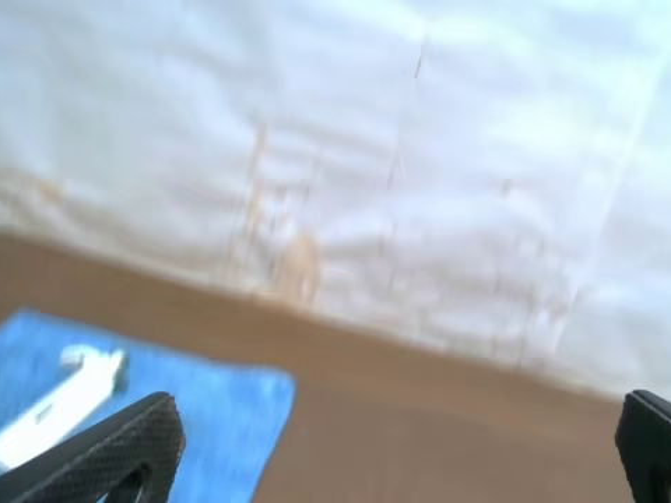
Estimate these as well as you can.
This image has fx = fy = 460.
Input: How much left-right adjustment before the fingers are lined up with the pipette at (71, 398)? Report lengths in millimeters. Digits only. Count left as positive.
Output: 266
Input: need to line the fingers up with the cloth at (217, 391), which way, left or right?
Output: left
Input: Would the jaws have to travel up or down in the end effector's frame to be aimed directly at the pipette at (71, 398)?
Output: down
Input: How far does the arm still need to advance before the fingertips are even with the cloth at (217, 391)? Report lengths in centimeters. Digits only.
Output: 25.3
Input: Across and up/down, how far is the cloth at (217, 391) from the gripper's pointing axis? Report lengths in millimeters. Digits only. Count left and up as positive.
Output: (185, -246)
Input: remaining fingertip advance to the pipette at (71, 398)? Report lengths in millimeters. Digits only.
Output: 182
